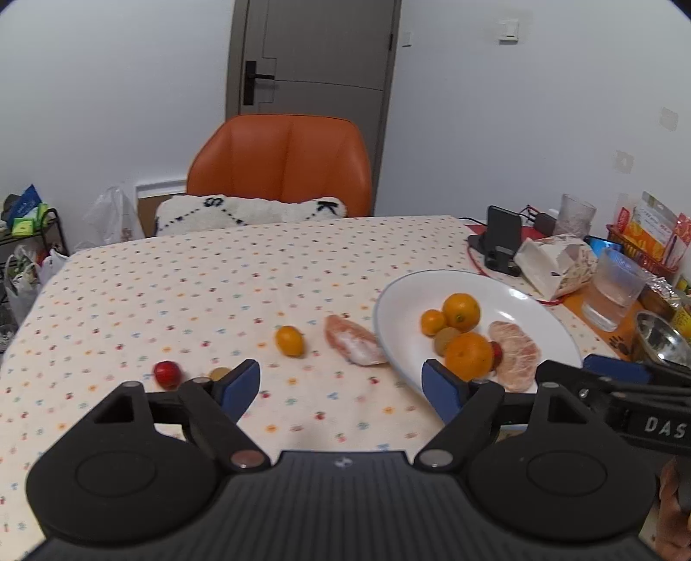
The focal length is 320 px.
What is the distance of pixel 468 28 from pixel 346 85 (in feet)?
2.449

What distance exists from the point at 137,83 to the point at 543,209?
5.944ft

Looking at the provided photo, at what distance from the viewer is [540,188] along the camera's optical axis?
2.845 ft

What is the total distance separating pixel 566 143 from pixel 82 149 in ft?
6.760

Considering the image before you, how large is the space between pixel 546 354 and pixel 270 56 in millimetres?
1660

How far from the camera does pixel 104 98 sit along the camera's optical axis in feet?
3.393

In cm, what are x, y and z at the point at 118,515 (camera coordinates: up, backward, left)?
(-4.1, -3.6, 4.0)

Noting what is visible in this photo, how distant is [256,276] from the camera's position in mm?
371

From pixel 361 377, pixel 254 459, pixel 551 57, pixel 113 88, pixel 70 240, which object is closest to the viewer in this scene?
pixel 254 459

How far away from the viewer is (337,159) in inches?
28.87

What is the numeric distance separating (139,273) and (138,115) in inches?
54.46

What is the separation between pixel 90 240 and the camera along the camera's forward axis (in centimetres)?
129.4

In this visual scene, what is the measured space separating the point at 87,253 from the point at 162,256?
0.149m

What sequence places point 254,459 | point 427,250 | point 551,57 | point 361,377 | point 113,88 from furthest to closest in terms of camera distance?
point 113,88 → point 551,57 → point 427,250 → point 361,377 → point 254,459

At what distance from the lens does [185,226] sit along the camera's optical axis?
67.3 centimetres

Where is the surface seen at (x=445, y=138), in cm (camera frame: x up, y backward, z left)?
(66.1, -125.6, -45.3)

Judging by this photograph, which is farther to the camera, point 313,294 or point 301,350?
point 313,294

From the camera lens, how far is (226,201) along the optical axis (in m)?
0.707

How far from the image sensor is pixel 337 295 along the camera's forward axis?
1.156ft

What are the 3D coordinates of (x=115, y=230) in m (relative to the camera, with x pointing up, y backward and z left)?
(0.269, -1.210, 1.063)

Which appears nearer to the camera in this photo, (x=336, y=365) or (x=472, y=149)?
(x=336, y=365)

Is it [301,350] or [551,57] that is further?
[551,57]

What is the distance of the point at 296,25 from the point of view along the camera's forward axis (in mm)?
1197
